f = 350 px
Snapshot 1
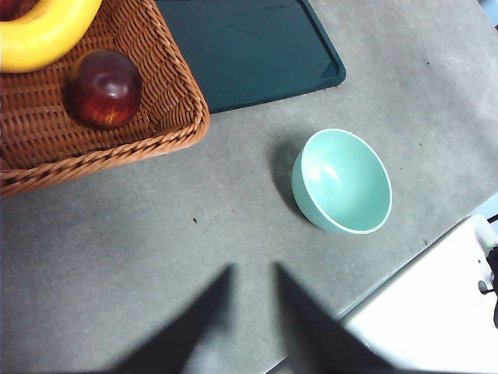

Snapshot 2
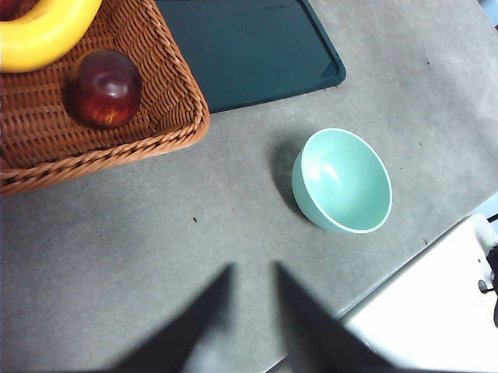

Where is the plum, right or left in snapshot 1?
Left
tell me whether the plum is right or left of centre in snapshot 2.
Left
